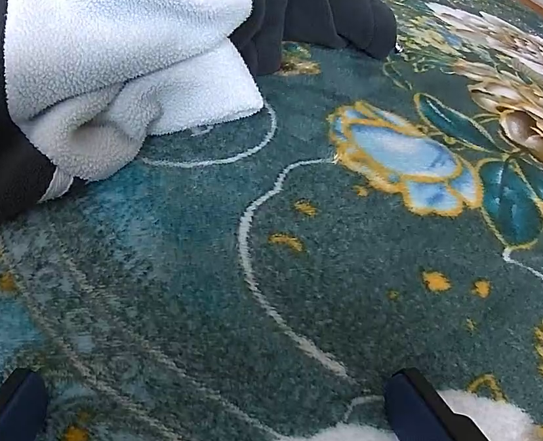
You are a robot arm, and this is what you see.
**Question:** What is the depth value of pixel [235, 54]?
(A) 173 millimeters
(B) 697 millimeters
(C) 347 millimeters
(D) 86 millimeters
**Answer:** A

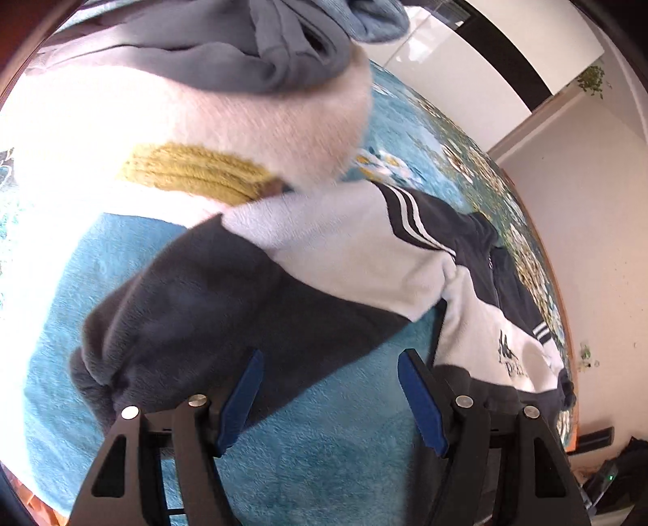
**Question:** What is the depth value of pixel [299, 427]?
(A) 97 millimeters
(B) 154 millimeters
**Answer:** B

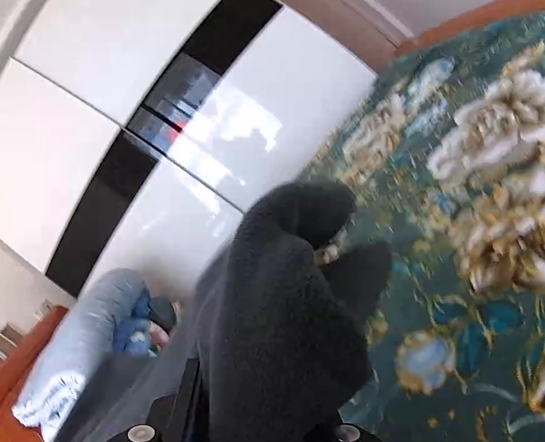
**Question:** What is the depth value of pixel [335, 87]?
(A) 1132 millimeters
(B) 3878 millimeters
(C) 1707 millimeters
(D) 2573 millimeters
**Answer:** C

